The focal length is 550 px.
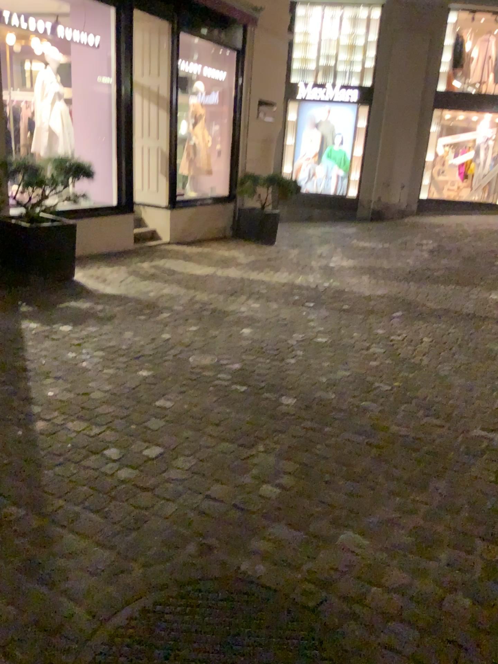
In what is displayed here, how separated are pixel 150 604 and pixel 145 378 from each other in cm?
181

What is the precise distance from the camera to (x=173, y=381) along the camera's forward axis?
3.29m

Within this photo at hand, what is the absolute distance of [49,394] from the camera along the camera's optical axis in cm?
305

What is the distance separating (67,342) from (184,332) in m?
0.89

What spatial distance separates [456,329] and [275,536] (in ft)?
10.6

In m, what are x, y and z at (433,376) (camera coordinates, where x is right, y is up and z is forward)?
(1.18, -0.33, 3.50)

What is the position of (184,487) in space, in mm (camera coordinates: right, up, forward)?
(-256, -653, 2199)

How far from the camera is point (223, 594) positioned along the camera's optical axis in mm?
1650

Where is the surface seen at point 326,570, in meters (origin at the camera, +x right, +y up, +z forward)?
(0.25, -0.78, 1.75)

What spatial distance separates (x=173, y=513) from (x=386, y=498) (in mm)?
836

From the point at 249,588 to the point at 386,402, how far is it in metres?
1.65

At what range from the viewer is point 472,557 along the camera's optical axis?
1.84m

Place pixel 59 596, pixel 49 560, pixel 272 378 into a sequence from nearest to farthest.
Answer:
pixel 59 596
pixel 49 560
pixel 272 378

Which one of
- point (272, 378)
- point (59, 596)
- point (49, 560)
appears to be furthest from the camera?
point (272, 378)

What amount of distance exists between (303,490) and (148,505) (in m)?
0.62

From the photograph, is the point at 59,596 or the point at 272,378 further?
the point at 272,378

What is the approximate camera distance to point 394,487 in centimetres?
225

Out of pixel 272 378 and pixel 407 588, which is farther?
pixel 272 378

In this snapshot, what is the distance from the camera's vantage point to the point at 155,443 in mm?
2541

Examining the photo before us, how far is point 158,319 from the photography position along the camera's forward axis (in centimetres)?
468

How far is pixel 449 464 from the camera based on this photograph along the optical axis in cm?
243

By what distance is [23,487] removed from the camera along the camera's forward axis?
84.9 inches
